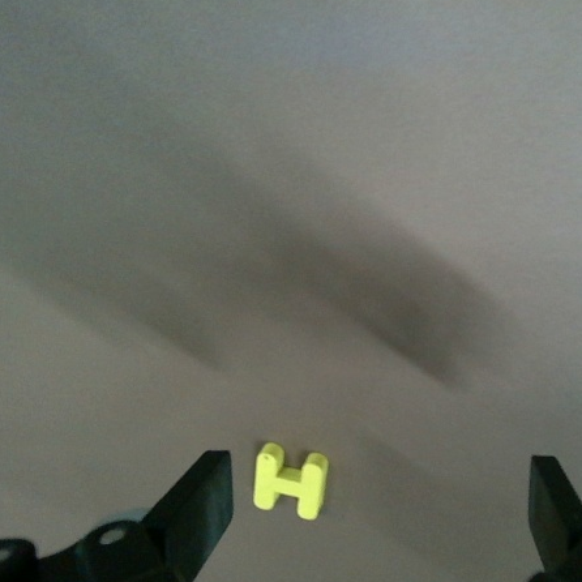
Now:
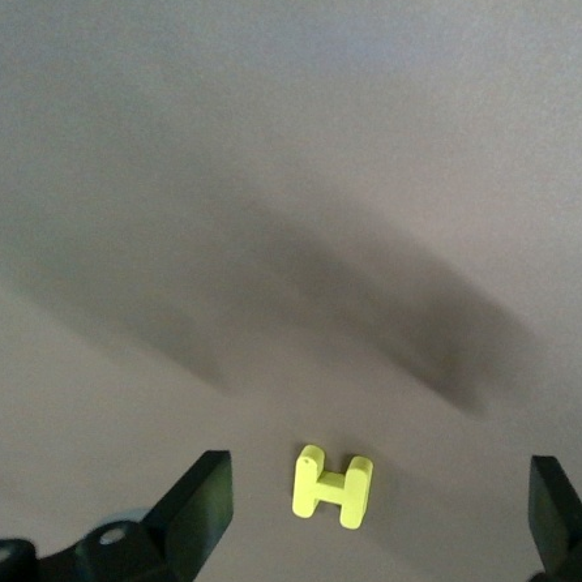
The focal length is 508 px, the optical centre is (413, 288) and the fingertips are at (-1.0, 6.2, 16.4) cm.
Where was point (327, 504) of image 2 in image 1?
[287, 497]
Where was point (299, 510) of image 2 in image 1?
[261, 503]
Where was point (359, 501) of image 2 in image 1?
[316, 494]
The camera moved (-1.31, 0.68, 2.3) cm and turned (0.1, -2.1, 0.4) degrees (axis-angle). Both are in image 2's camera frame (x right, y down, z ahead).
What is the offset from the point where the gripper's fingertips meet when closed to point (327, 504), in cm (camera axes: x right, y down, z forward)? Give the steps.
In image 1: (287, 497)
Lens distortion: small, but the point shifts too little to triangulate reliably
Depth ~ 21.5 cm
Right of the camera = (x - centre x) * depth / focal length = (327 - 413) * 21.5 / 508 = -3.6 cm
Down from the camera = (y - centre y) * depth / focal length = (504 - 288) * 21.5 / 508 = 9.1 cm
From the fingertips = (right, down, depth) - fingertips = (-3.6, 9.1, 21.5) - (-1.0, 6.2, 16.4) = (-2.6, 2.9, 5.1) cm
Between the fingers? no
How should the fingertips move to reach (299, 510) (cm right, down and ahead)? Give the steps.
In image 1: (261, 503)
Lens distortion: small
Corrected for the turn = (261, 503) rotated by (-0.1, 2.1, -0.4) degrees = (282, 503)
Shift in x = 282 - 299 = -17 px
Pixels from centre = 282 - 413 = -131 px
Depth = (focal length * move right - pixels from centre * move ahead) / shift = (508 * (-1.31) - (-131) * 2.3) / (-17) = (-665.48 - (-301.3)) / (-17) = -364.18 / (-17) = 21.4 cm
Right of the camera = (x - centre x) * depth / focal length = (299 - 413) * 21.4 / 508 = -4.8 cm
Down from the camera = (y - centre y) * depth / focal length = (510 - 288) * 21.4 / 508 = 9.4 cm
From the fingertips = (right, down, depth) - fingertips = (-4.8, 9.4, 21.4) - (-1.0, 6.2, 16.4) = (-3.8, 3.2, 5.0) cm
Between the fingers? no
